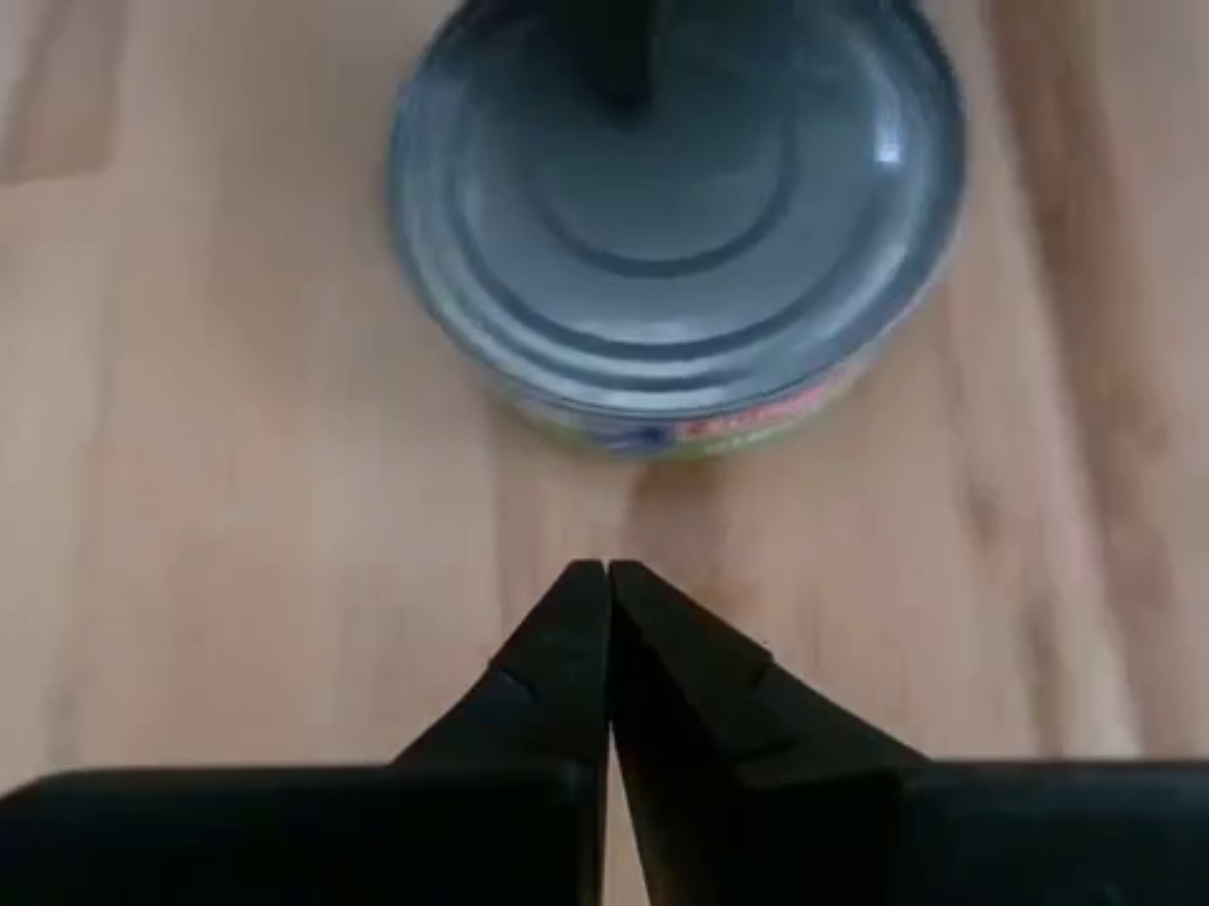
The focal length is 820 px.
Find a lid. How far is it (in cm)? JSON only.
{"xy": [663, 260], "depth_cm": 11.3}
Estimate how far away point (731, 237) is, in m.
0.112
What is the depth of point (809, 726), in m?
0.063
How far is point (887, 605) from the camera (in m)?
0.131
